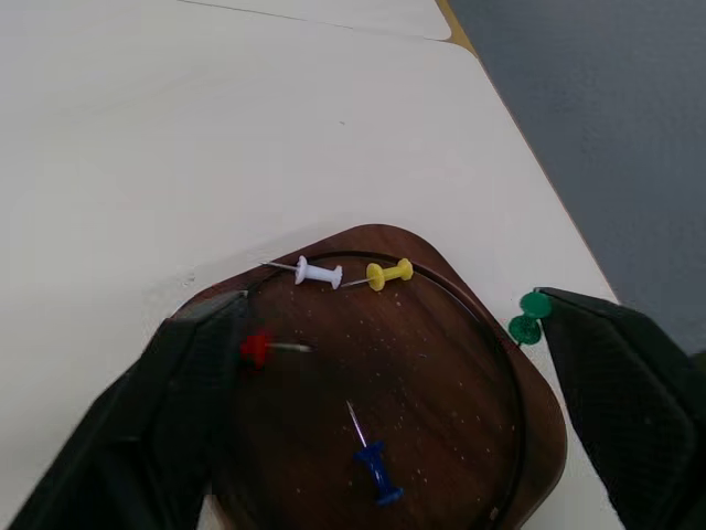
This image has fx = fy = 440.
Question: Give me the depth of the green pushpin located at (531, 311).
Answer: The camera is 98 mm from the green pushpin located at (531, 311).

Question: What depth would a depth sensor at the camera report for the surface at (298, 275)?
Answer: Approximately 136 mm.

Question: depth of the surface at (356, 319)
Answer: 137 mm, roughly.

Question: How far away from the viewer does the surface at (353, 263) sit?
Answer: That's 148 mm.

